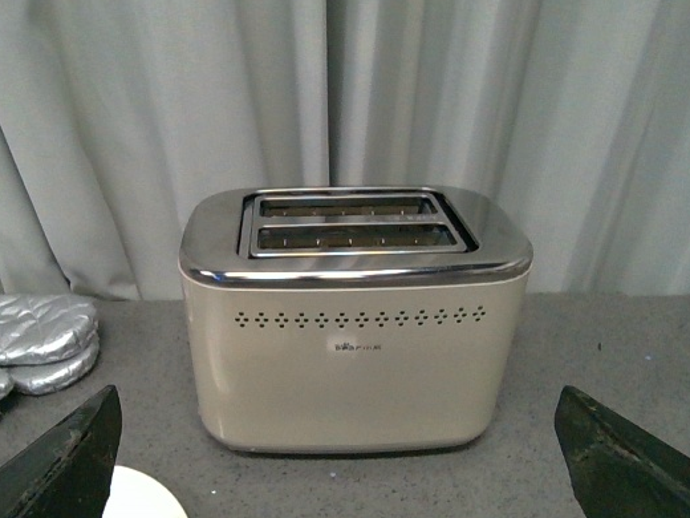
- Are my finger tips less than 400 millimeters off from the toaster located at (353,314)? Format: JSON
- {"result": true}
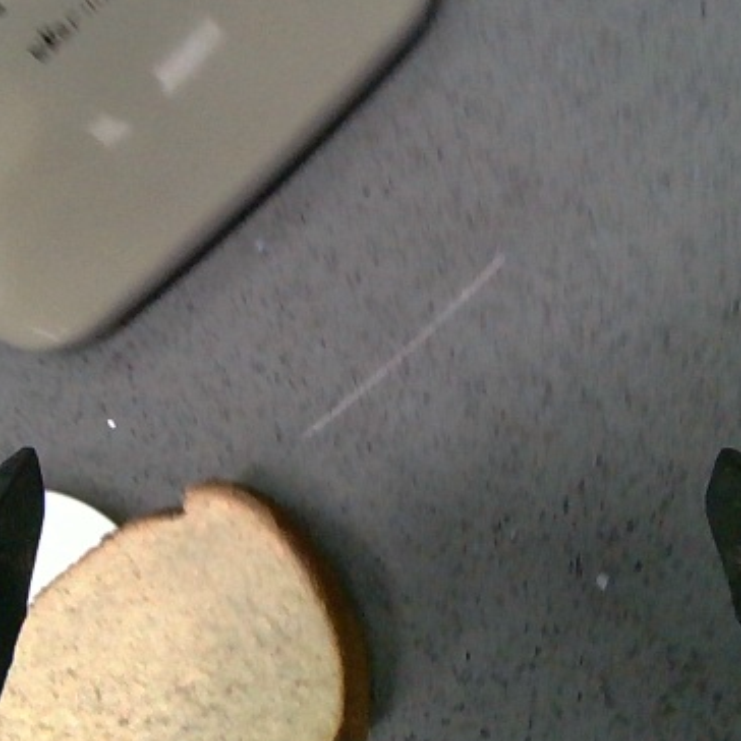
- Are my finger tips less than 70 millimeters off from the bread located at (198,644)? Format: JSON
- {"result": false}
